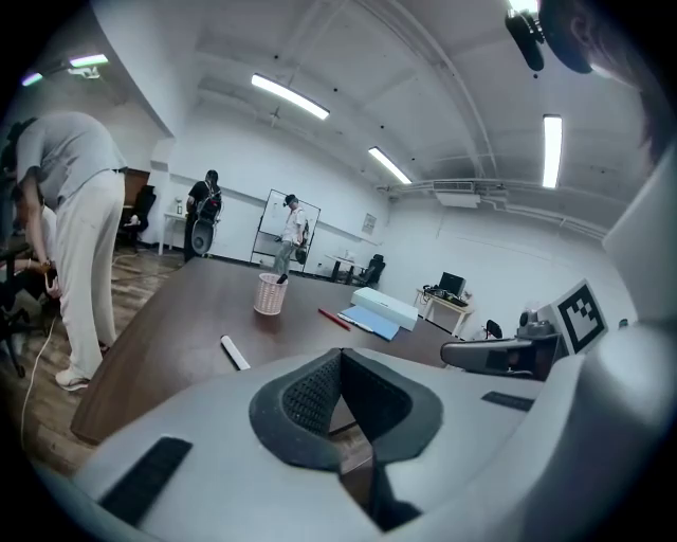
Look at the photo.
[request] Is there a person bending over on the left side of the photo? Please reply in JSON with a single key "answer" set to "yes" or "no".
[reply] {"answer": "yes"}
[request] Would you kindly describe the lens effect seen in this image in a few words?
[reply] Strong fisheye distortion with dark corners
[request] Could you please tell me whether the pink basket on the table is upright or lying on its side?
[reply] The pink basket is standing upright.
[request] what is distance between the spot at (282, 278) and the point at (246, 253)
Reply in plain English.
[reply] From the spot at (282, 278) to the point at (246, 253) it is 3.20 m.
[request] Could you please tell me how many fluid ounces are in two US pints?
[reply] There are 32 US fluid ounces in two US pints.
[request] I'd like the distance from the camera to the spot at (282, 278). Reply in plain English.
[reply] The estimated depth of the spot at (282, 278) from the camera is 0.42 m.
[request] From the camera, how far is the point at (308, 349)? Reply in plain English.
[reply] The point at (308, 349) is at a depth of 0.34 m.
